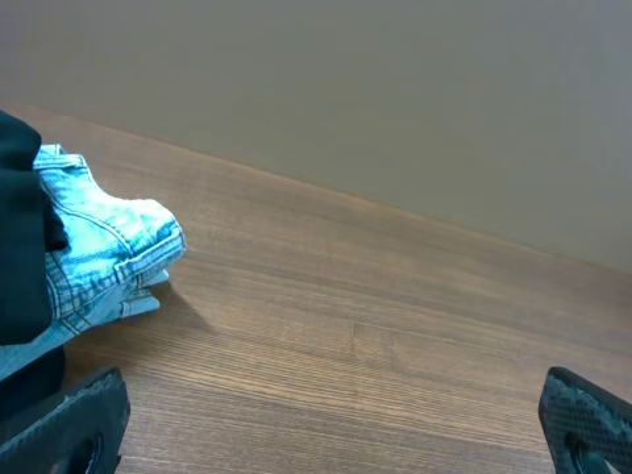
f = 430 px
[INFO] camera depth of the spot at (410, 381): 34.5 cm
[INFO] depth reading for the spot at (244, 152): 60.3 cm
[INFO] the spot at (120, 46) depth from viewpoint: 53.8 cm
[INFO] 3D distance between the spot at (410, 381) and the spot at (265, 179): 34.9 cm
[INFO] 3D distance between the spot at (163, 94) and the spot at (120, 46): 7.2 cm
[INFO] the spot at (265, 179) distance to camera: 59.3 cm
